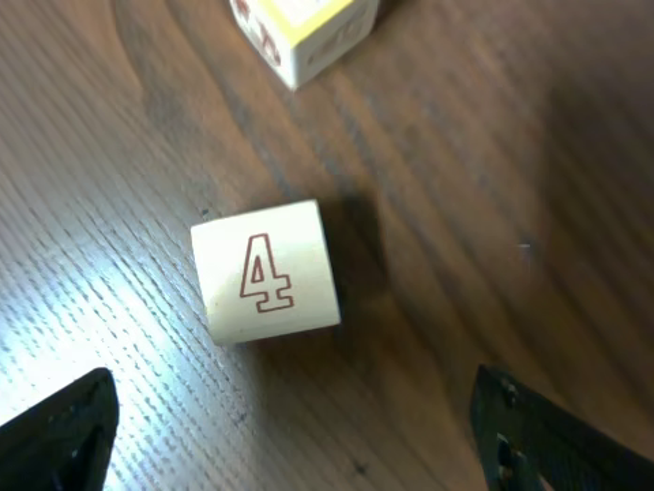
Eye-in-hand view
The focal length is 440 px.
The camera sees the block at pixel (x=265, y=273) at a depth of 10.1 cm.
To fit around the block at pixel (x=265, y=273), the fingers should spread 3.0 cm.
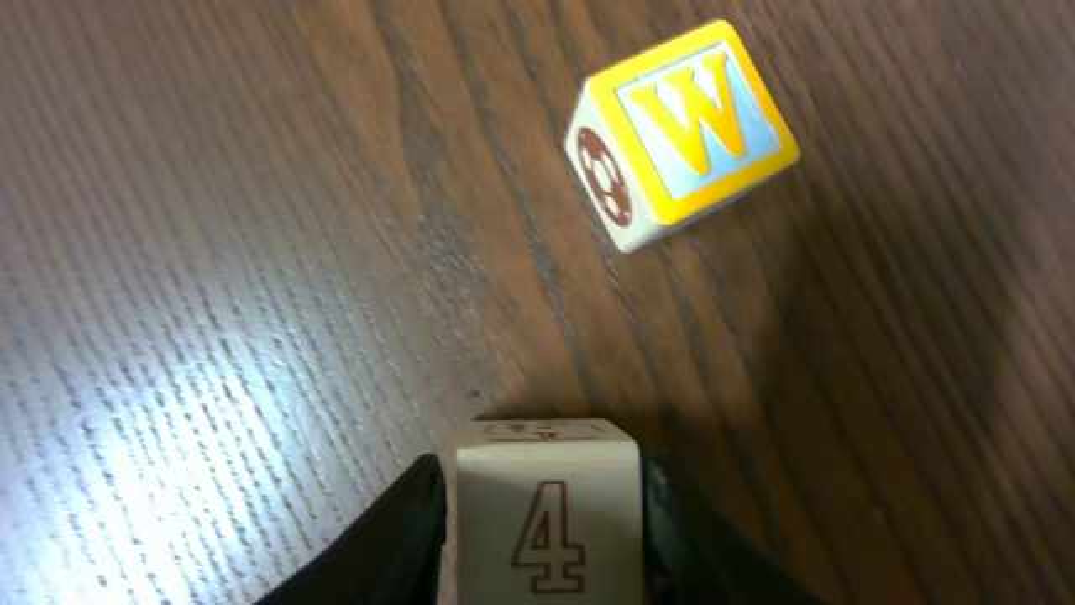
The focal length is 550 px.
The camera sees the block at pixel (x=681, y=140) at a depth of 9.4 cm.
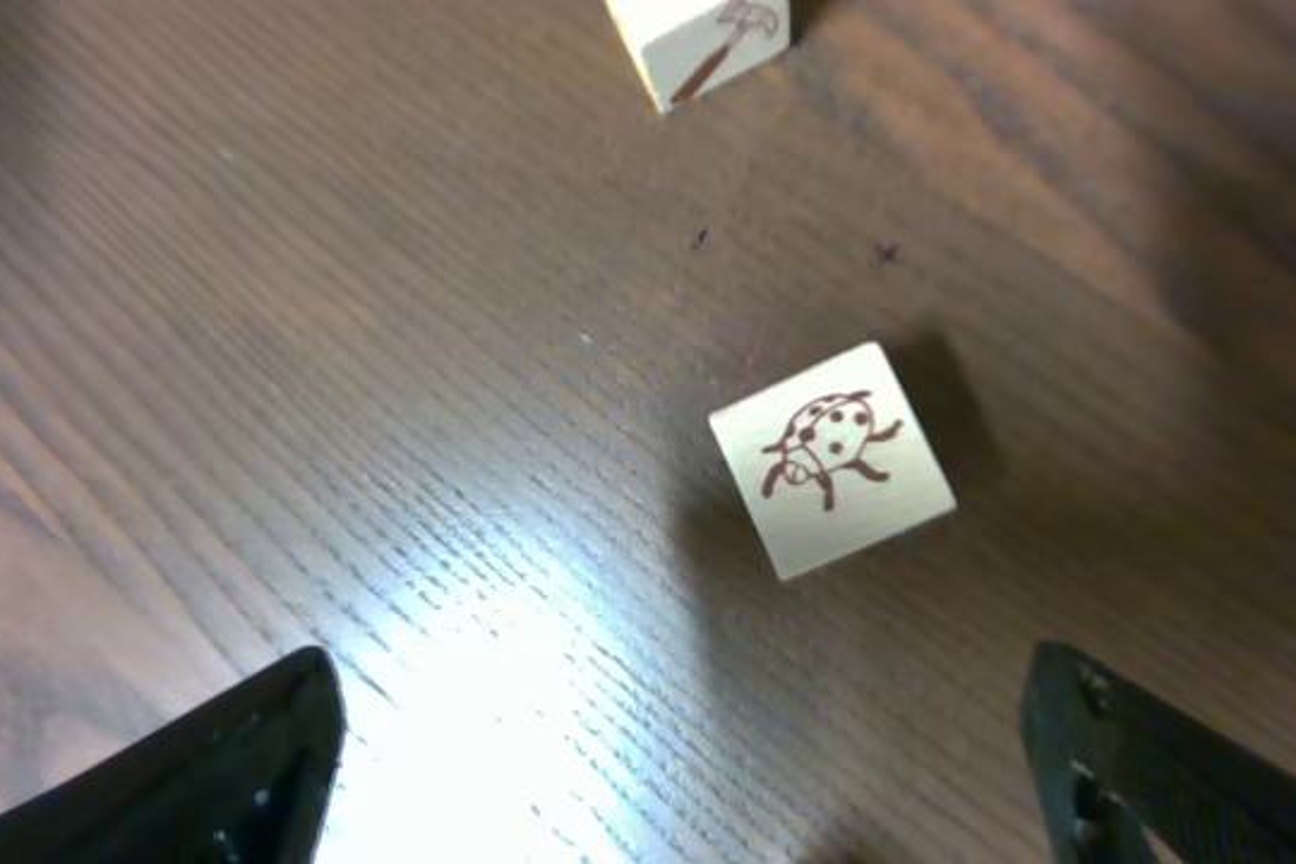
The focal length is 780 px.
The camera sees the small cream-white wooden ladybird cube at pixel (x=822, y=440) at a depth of 12.7 cm.
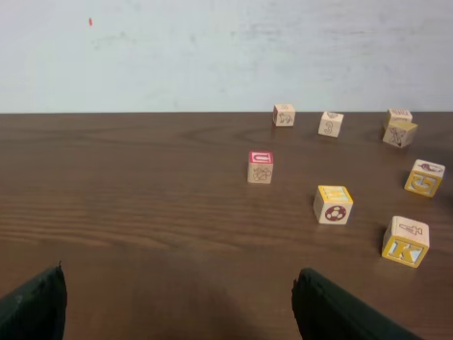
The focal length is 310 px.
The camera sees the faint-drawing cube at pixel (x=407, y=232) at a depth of 28.1 cm.
